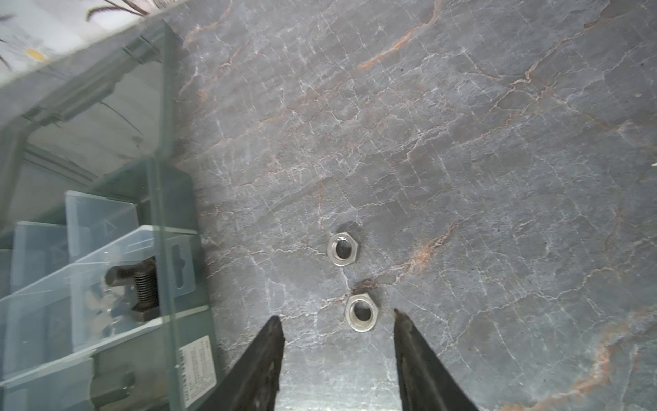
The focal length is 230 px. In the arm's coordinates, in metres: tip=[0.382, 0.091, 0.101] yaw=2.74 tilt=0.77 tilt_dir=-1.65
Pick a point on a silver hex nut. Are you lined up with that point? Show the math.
Silver hex nut: at (360, 312)
Where the gripper would land if lowered straight down: (366, 300)
Offset right in the image ≈ -0.006 m
Offset up in the image ≈ -0.010 m
Image right, in the arm's axes = (cos(yaw), sin(yaw)) = (cos(2.74), sin(2.74)) = (-0.920, 0.391)
Image up, in the arm's axes = (-sin(yaw), cos(yaw)) = (-0.391, -0.920)
Move = offset right × image right + offset up × image up = -0.006 × (-0.920, 0.391) + (-0.010) × (-0.391, -0.920) = (0.009, 0.007) m
New position = tip + move = (0.382, 0.091) + (0.009, 0.007) = (0.391, 0.098) m
Length of the move = √(0.009² + 0.007²) = 0.011 m
Lined up (within 0.02 m)? 0.011 < 0.02, so yes
